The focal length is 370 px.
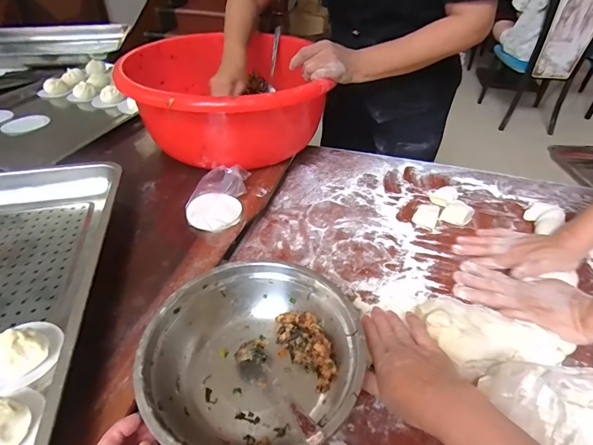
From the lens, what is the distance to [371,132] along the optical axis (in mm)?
904

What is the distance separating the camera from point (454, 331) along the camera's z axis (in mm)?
428

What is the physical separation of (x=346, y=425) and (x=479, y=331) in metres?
0.189

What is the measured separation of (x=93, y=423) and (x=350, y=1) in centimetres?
73.7

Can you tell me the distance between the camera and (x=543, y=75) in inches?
76.78

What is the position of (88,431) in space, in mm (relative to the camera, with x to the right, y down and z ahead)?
(-205, 205, 360)

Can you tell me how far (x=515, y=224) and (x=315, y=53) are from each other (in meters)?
0.456

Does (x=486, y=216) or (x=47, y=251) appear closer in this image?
(x=47, y=251)

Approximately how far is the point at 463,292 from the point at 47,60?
4.154ft

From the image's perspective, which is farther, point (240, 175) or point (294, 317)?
point (240, 175)

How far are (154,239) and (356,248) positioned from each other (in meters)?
0.317

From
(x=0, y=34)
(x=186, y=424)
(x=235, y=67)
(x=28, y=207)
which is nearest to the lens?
(x=186, y=424)

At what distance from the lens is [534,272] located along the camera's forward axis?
0.516 metres

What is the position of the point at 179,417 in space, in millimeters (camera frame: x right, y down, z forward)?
(-120, 199, 374)

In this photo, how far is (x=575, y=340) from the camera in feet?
1.462

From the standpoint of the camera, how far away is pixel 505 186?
2.387ft

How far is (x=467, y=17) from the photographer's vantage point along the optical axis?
615mm

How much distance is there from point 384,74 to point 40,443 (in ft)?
2.283

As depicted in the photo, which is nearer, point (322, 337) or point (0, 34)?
point (322, 337)

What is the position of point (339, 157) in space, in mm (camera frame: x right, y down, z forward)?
(95, -145, 814)

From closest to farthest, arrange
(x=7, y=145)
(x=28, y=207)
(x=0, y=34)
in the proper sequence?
(x=28, y=207) < (x=7, y=145) < (x=0, y=34)

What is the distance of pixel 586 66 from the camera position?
2171 mm

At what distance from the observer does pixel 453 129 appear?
240.3 cm
